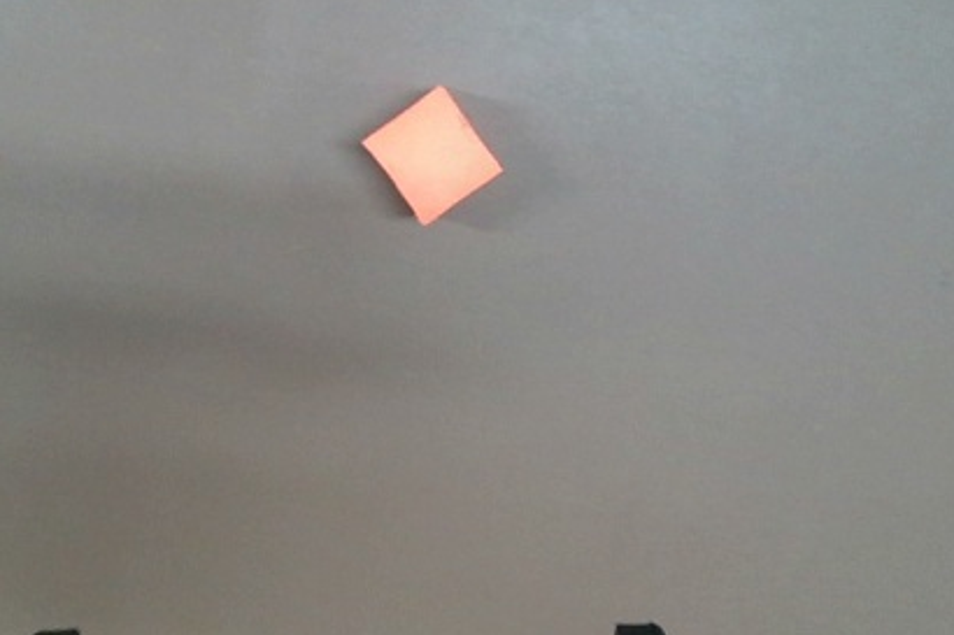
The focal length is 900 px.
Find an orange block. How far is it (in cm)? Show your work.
Pixel: (429, 147)
Opposite edges: (403, 114), (464, 199)
Span in pixels = sqrt((464 - 403)**2 + (199 - 114)**2) = 105 px
Physical span ~ 6.6 cm
Depth = focal length * physical span / span in pixels = 900 * 6.6 / 105 = 56.6 cm
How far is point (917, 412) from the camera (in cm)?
61.8
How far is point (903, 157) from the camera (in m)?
0.58
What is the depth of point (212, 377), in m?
0.65
